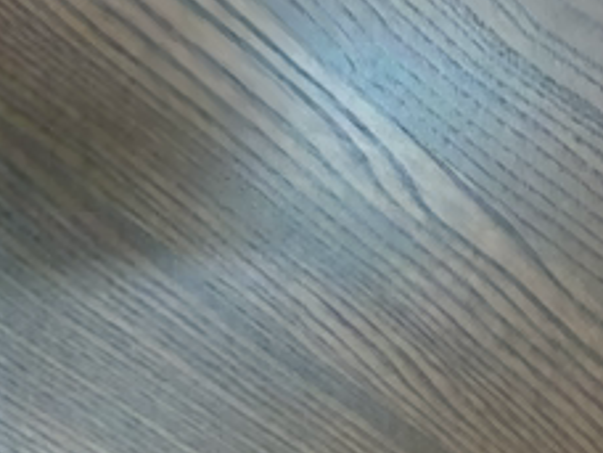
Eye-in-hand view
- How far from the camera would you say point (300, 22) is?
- 249 mm
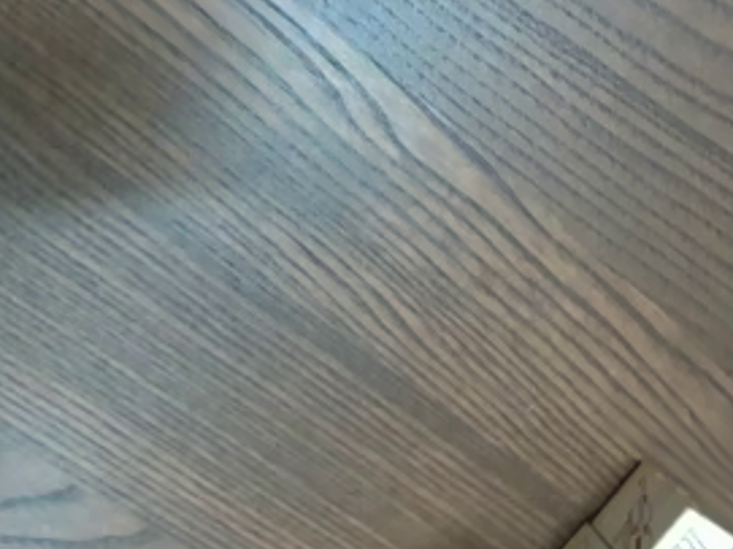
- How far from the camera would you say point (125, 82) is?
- 239 mm
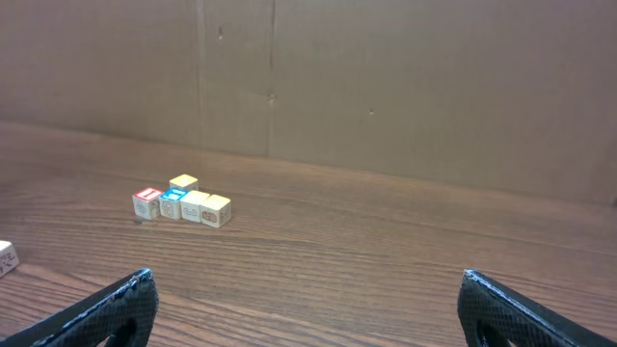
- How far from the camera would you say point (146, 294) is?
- 89 mm
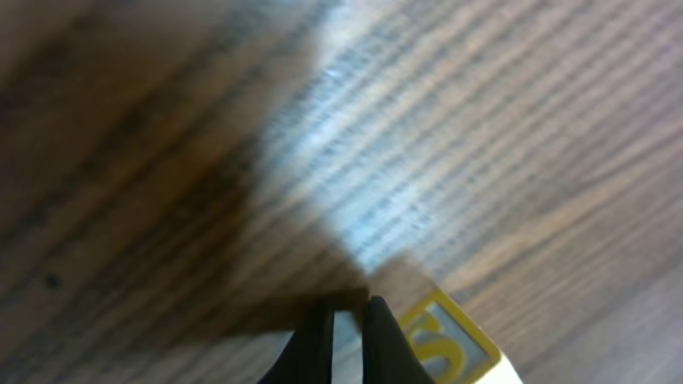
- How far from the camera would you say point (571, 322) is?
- 146 mm
